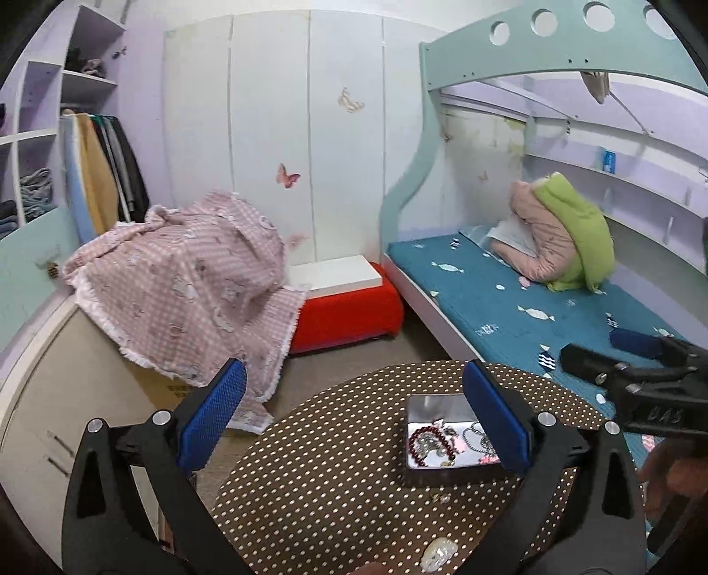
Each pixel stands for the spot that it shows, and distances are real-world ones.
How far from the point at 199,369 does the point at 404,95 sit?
5.086ft

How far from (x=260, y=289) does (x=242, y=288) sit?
0.158 metres

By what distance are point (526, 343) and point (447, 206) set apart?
3.388 ft

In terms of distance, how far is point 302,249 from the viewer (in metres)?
1.453

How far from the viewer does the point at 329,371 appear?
1.285 metres

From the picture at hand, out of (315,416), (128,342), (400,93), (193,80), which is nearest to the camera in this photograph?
(315,416)

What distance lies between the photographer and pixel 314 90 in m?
1.069

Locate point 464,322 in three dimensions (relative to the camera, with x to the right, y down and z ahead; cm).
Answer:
(40.0, 13.4, 92.7)

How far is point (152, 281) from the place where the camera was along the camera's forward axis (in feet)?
1.861

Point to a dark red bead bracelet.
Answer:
(421, 445)

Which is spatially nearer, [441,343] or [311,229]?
[441,343]

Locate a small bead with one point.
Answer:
[441,498]

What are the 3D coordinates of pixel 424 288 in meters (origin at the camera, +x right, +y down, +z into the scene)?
(0.309, 0.014, 1.171)

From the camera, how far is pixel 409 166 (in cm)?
138.6

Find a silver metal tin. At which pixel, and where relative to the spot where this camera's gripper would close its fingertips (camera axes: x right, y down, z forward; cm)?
(429, 405), offset (8.8, 10.5, 15.6)

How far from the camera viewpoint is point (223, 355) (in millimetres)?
689

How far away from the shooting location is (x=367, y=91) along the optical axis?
113.1 centimetres

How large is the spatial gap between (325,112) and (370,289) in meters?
0.914

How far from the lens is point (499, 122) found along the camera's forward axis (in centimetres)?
135.9

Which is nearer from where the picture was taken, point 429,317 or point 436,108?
point 429,317

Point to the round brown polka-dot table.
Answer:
(319, 487)
